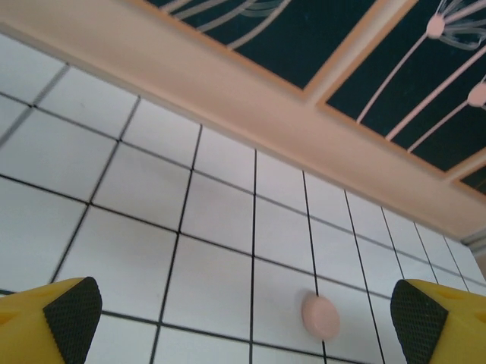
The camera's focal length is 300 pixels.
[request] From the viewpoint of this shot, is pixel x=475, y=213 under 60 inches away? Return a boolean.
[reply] true
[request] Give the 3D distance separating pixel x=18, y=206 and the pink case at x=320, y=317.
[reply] 13.4 inches
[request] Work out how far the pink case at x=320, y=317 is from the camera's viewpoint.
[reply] 13.9 inches
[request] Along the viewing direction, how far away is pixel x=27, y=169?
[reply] 11.8 inches
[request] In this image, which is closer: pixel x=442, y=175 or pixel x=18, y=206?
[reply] pixel x=18, y=206
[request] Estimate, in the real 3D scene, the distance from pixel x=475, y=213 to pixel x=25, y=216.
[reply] 32.8 inches
